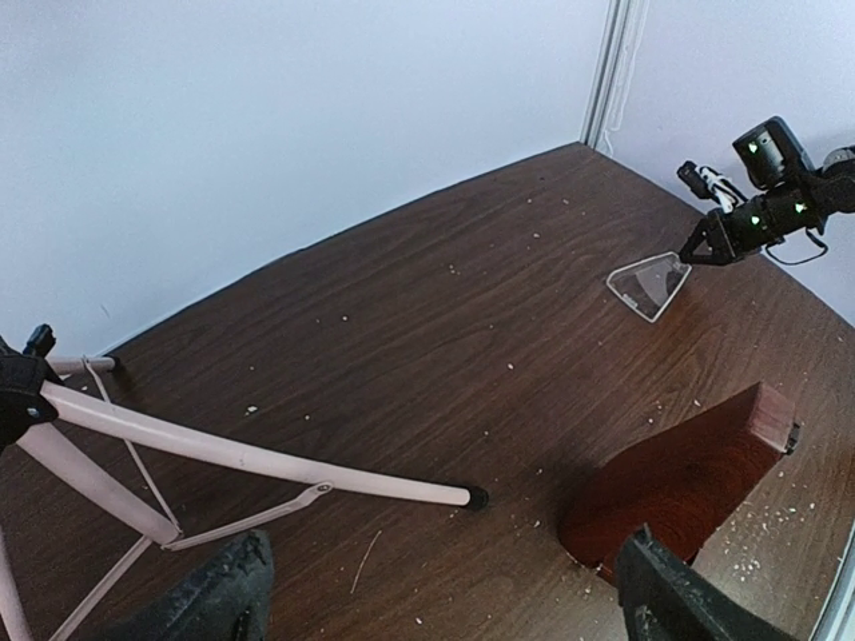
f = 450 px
Operator: Quick one: fingertip distance to the stand leg at pixel [140, 520] in cm? Use a full sentence.
Robot: From the end effector fingertips to the stand leg at pixel [140, 520] it is 23.2 centimetres.
